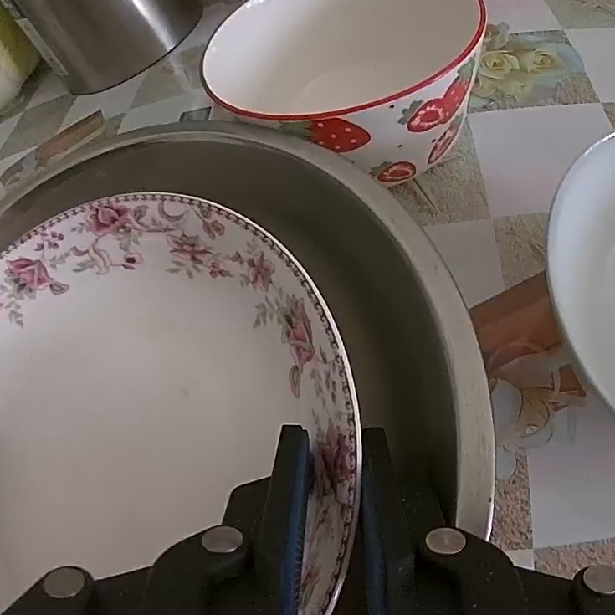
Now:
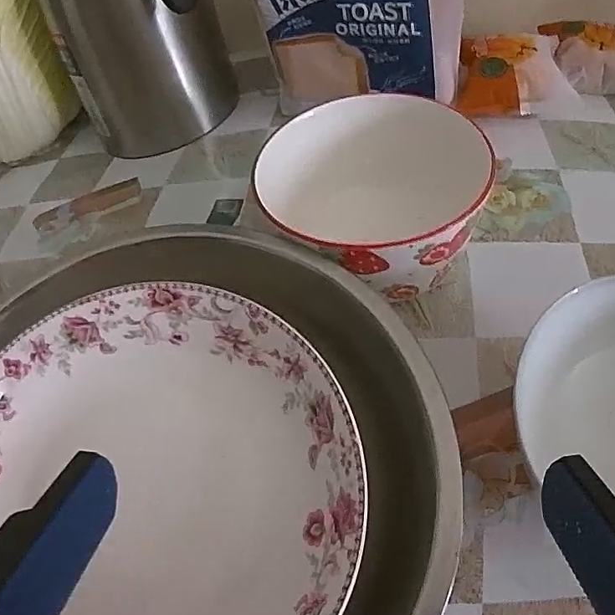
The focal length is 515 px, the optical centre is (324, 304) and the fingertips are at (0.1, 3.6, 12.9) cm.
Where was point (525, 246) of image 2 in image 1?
[536, 111]
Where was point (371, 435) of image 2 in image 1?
[363, 346]
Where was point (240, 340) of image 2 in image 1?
[197, 249]
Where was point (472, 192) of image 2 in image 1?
[461, 40]
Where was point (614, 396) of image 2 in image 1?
out of view
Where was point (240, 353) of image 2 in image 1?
[200, 265]
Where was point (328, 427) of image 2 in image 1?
[307, 341]
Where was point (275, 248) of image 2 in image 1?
[229, 136]
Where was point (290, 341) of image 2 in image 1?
[251, 238]
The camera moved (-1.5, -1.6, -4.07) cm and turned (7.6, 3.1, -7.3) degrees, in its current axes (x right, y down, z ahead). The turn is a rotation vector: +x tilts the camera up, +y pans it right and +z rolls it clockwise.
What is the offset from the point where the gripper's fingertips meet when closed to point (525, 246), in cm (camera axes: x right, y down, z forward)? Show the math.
In image 1: (536, 111)
Lens distortion: too large to triangulate
Depth by eye ≈ 26.6 cm
Right of the camera ≈ 11.0 cm
Down from the camera ≈ -3.2 cm
From the fingertips = (right, down, depth) − fingertips = (11.0, -3.2, 26.6) − (0.1, 3.6, 12.9) = (10.9, -6.8, 13.7) cm
Between the fingers? no
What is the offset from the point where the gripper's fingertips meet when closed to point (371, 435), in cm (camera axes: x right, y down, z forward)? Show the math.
In image 1: (363, 346)
Lens distortion: small
With the camera's turn undone = (363, 346) rotated by (-7.6, -3.1, 7.3) degrees = (325, 419)
Shift in x = 325 − 371 = -46 px
Pixels from centre = 325 − 324 = 1 px
Depth = (focal length × move right − pixels from centre × move ahead) ÷ shift = (515 × (-1.5) − 1 × (-4.07)) ÷ (-46) = (-772.5 − (-4.07)) ÷ (-46) = -768.43 ÷ (-46) = 16.7 cm
Right of the camera ≈ 1.6 cm
Down from the camera ≈ 4.4 cm
From the fingertips = (right, down, depth) − fingertips = (1.6, 4.4, 16.7) − (0.1, 3.6, 12.9) = (1.5, 0.8, 3.8) cm
Between the fingers? no
